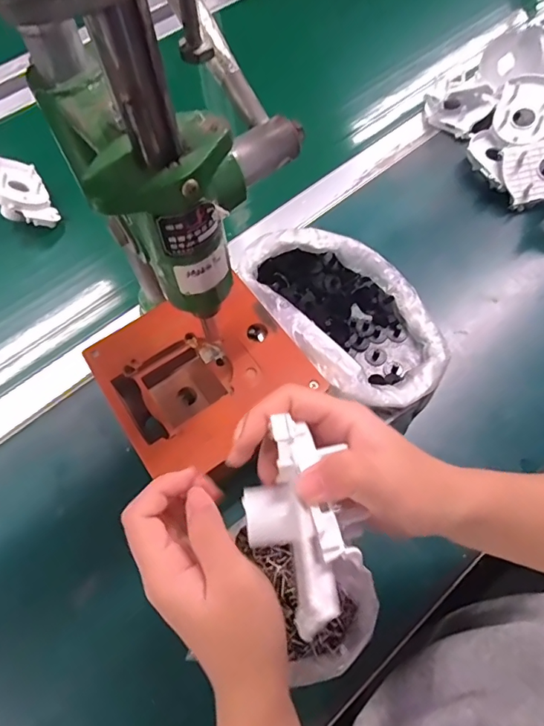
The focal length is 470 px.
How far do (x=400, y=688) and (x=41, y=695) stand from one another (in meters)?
0.28

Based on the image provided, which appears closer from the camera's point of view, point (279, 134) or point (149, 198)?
point (149, 198)

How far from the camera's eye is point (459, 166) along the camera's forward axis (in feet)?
1.84

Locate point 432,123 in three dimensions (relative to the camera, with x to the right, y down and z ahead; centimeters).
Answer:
(20.4, -30.6, 59.8)

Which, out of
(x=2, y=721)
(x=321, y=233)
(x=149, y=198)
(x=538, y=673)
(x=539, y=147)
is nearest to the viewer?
(x=149, y=198)

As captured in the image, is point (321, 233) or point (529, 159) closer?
point (321, 233)

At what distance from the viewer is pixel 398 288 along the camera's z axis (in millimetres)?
468

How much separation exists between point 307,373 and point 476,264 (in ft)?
0.84

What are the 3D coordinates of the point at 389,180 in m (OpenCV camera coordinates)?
(0.143, -0.223, 0.574)

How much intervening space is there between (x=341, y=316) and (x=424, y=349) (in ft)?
0.28

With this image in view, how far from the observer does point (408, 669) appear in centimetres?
37.7

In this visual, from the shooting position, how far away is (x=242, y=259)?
446 mm

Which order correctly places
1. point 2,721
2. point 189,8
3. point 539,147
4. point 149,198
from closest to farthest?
point 189,8 < point 149,198 < point 2,721 < point 539,147

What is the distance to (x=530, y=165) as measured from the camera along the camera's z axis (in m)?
0.52

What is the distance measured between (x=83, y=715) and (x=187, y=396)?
9.77 inches

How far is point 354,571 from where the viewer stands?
329 mm

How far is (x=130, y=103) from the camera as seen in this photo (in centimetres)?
18.6

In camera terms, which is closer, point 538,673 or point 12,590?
point 538,673

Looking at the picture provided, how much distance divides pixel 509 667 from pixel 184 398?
29.7 cm

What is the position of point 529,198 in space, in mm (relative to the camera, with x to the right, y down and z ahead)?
(285, -182, 519)

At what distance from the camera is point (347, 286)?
1.597 feet

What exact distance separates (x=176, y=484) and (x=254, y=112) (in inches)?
8.66

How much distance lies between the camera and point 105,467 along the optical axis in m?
0.42
